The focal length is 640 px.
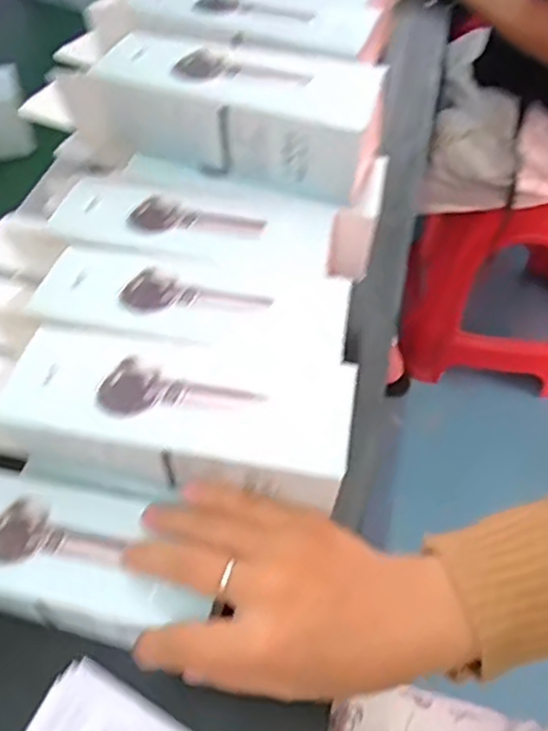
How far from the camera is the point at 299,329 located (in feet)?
1.08

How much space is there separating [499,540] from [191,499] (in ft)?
0.48

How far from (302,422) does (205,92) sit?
195mm

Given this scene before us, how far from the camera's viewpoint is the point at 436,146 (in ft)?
3.05

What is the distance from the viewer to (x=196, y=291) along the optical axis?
34.2 centimetres

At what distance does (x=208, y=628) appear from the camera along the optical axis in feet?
0.93

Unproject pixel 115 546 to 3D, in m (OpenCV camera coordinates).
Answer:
(-0.078, 0.090, 0.323)

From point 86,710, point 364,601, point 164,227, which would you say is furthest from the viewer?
point 164,227

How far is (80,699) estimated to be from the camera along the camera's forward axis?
33.4 centimetres

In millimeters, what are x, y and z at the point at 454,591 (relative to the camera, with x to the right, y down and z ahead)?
(81, 102, 291)

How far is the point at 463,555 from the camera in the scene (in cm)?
29.9

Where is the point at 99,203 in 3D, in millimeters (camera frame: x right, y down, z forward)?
(-103, -96, 380)

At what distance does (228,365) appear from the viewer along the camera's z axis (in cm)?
31.2

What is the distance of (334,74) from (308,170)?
54 millimetres

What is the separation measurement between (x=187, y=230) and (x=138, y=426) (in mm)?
132

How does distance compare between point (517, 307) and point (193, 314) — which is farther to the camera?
point (517, 307)

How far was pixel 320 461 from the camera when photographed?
0.29 m

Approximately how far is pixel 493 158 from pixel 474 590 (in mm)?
783

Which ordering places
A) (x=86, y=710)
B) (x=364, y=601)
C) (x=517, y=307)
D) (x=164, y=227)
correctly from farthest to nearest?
1. (x=517, y=307)
2. (x=164, y=227)
3. (x=86, y=710)
4. (x=364, y=601)

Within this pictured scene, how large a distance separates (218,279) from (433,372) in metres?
1.03

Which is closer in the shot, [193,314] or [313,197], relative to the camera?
[193,314]

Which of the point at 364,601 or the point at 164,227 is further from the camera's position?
the point at 164,227

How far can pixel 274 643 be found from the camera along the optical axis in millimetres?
276
